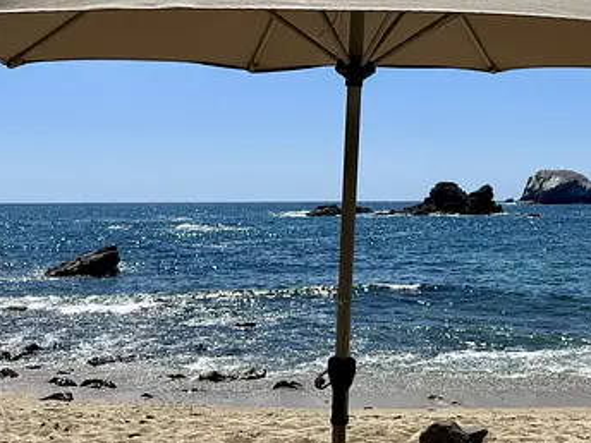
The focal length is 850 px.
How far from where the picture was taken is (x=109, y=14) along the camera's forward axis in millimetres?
3546

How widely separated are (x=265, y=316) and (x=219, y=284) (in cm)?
974

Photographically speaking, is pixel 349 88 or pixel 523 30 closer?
pixel 349 88

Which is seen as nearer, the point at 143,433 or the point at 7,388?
the point at 143,433

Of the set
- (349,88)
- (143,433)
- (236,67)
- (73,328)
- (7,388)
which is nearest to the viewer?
(349,88)

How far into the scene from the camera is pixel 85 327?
19.9m

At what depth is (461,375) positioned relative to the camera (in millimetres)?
13375

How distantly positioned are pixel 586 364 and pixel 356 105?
12482 millimetres

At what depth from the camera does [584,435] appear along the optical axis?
7.64 m

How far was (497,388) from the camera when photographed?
12275 millimetres

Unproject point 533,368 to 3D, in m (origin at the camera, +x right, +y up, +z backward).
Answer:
(3.91, -2.41, -13.88)

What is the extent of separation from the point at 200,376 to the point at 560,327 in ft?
30.1

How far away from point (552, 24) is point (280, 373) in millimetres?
10998

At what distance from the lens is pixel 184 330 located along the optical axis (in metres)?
19.3

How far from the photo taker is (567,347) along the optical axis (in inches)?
636

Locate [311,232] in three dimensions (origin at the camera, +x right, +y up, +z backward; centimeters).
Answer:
(137, -90, -7005)

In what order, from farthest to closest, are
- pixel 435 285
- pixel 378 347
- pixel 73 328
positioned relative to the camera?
1. pixel 435 285
2. pixel 73 328
3. pixel 378 347

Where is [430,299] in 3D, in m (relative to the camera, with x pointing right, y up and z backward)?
(3.96, -2.29, -24.91)

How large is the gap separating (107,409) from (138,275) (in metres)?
25.3

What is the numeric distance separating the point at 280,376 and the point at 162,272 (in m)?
23.5

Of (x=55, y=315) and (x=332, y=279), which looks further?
(x=332, y=279)

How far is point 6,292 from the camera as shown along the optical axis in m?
27.9

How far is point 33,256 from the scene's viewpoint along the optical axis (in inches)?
1874
